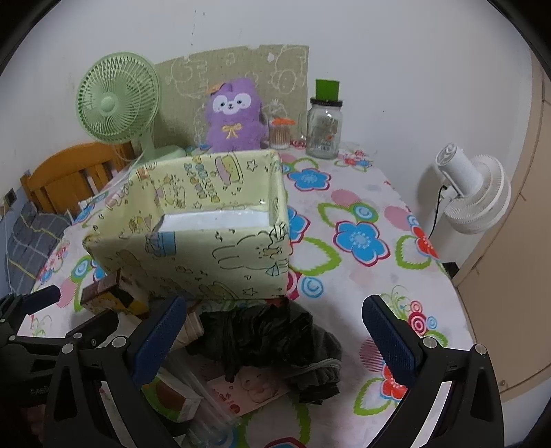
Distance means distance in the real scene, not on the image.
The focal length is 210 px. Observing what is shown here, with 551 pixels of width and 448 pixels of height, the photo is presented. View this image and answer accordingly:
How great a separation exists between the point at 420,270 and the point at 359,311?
0.11 metres

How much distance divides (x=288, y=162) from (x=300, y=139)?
0.15 m

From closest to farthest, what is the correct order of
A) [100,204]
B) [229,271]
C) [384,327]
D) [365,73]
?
[384,327] → [229,271] → [100,204] → [365,73]

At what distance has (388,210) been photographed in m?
0.32

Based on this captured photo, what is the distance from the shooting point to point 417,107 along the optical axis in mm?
448

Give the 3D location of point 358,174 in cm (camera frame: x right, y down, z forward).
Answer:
(17.8, -13.0, 40.9)

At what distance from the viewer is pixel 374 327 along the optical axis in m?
0.09

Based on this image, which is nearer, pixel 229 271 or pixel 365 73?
pixel 229 271

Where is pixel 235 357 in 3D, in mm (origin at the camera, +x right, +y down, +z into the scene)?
(-27, 83, 126)

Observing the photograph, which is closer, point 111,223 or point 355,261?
point 111,223

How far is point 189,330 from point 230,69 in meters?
0.58

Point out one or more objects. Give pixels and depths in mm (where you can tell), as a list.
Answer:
- yellow-green cartoon-print box [207,248]: 147 mm
- white fan [472,193]
- crumpled black cloth [265,341]: 123 mm
- purple plush [234,117]: 414 mm

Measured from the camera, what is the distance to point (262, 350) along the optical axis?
0.12 meters

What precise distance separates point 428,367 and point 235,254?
13.8 centimetres

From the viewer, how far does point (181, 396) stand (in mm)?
107

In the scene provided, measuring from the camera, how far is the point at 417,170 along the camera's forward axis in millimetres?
595

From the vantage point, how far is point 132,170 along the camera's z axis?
44.3cm

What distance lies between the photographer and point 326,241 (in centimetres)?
27.2
